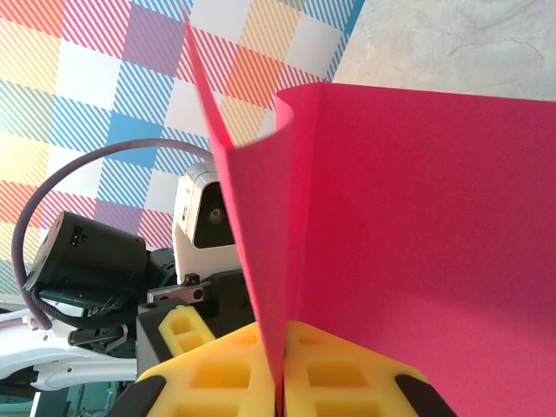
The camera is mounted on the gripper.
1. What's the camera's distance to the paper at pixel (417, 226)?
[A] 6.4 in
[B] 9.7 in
[A] 6.4 in
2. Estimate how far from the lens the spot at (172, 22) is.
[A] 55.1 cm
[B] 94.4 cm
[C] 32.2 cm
[A] 55.1 cm
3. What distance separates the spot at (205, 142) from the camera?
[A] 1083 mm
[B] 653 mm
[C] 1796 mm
[B] 653 mm
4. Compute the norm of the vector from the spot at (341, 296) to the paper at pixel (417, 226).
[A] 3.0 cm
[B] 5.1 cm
[B] 5.1 cm
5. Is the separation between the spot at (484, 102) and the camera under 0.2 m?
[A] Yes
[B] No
[A] Yes
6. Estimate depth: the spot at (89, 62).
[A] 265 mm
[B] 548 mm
[B] 548 mm
